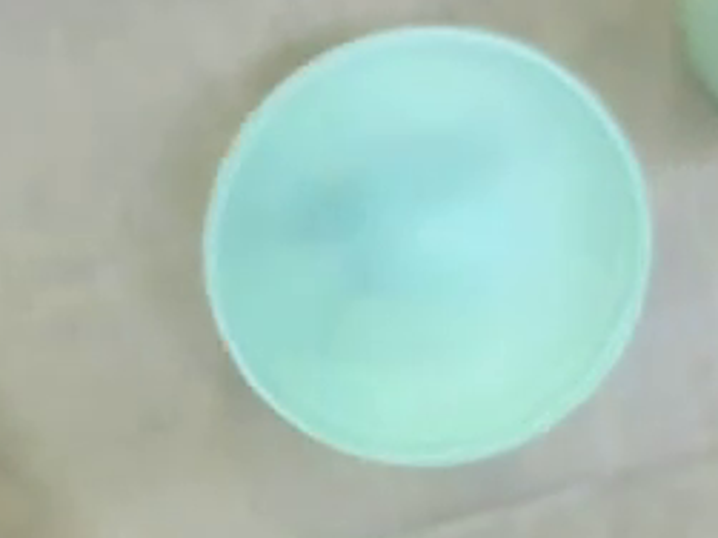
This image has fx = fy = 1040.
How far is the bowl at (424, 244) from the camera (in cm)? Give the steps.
True size ~ 12.4 cm
Opposite edges: (427, 27), (427, 465)
Size in the image = 465 - 27 = 438 px
Distance = focal length * true size / size in the image = 1040 * 12.4 / 438 = 29.4 cm
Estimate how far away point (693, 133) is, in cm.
32.4
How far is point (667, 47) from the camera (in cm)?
31.2
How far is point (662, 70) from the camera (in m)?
0.315
